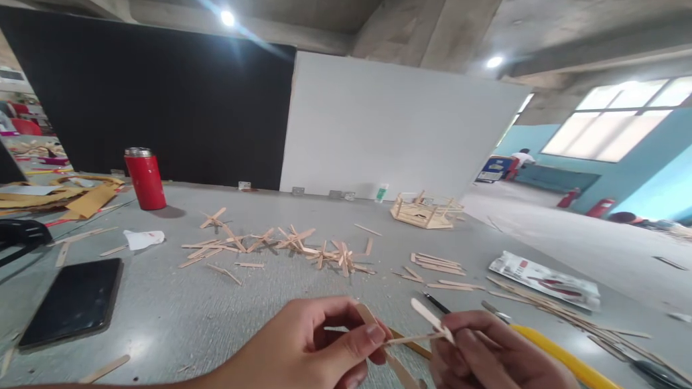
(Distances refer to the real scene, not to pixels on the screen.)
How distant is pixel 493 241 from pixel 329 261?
54.4cm

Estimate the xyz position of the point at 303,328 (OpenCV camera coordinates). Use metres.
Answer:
(-0.029, 0.122, 0.138)

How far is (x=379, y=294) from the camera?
1.299ft

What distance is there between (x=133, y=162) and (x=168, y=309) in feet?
1.496

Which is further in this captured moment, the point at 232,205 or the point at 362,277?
the point at 232,205

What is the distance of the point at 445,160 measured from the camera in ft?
3.065

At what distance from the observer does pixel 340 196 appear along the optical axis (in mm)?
919

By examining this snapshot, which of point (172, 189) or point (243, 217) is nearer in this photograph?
point (243, 217)

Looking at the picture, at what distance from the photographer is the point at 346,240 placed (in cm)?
57.8

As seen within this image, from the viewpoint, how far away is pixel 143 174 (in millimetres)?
465

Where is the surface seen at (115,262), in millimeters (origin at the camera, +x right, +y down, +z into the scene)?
(-407, 158, 302)

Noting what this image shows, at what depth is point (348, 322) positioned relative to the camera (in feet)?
0.578

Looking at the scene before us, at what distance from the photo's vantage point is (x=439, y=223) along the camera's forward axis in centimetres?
80.0

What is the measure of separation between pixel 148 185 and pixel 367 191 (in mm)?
766

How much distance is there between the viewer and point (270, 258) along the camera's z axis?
426mm

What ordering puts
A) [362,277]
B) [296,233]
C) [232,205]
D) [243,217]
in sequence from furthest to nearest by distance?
[232,205]
[243,217]
[296,233]
[362,277]

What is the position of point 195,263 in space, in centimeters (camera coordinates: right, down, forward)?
(-28.2, 17.4, 35.4)

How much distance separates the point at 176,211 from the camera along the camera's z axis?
535 mm

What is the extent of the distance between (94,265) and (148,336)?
0.699 ft

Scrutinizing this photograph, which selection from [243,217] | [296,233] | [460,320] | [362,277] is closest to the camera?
[460,320]

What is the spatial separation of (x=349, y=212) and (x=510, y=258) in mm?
454

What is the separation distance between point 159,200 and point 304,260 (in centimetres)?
47.1

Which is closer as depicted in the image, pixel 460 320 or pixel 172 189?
pixel 460 320
